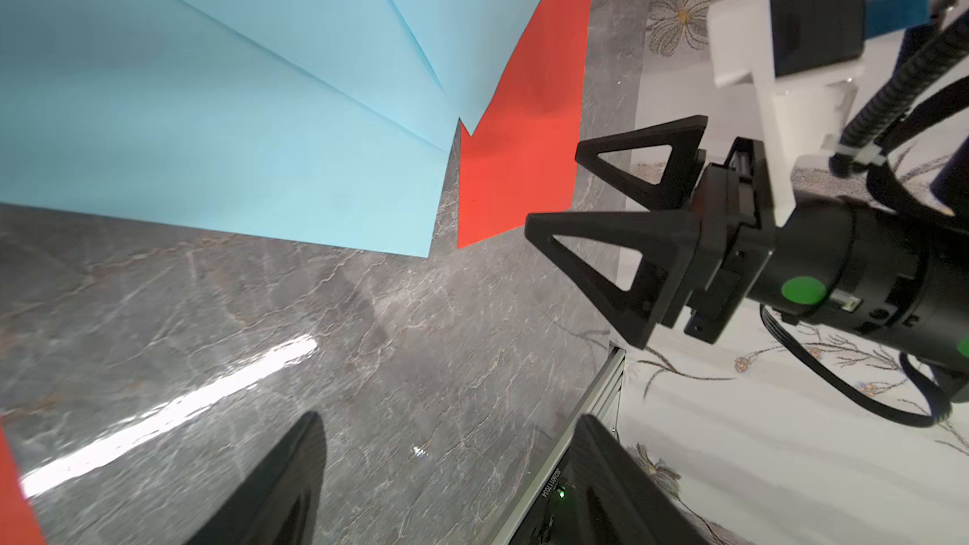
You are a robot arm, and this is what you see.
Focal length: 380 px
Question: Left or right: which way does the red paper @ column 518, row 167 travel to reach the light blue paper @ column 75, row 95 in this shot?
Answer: left

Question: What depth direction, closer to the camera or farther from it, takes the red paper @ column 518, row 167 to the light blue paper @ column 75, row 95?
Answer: closer

